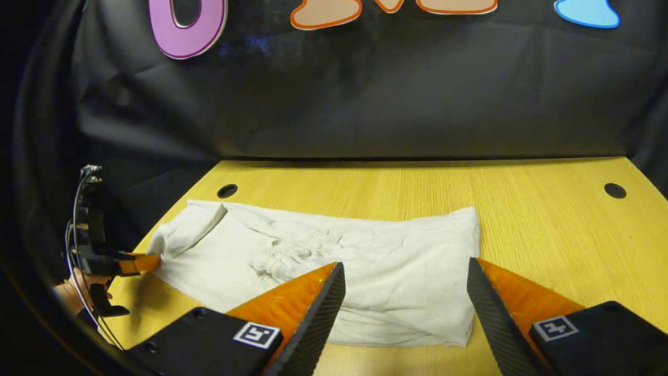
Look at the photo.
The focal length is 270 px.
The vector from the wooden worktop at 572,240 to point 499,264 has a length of 13.8 cm.
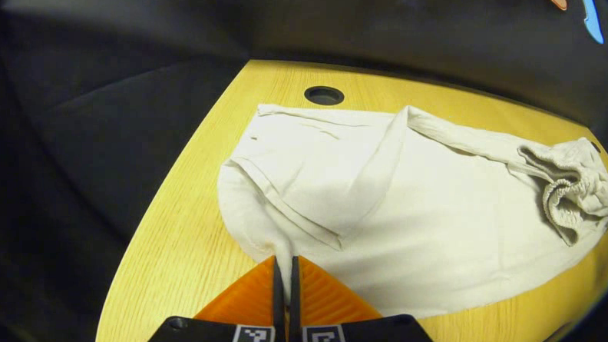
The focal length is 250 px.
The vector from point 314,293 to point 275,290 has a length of 1.8 cm.
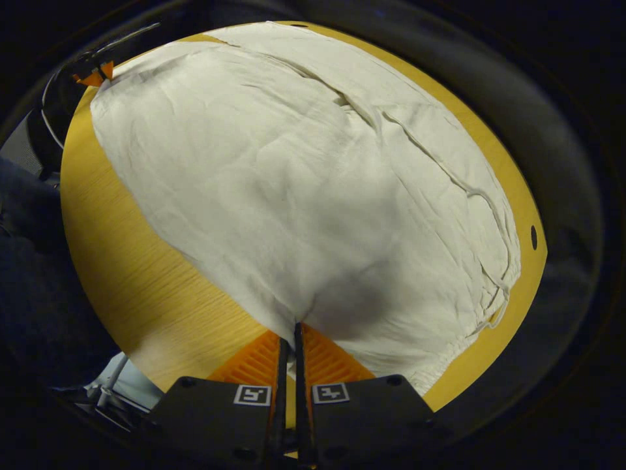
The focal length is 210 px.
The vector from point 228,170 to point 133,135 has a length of 12.9 cm.
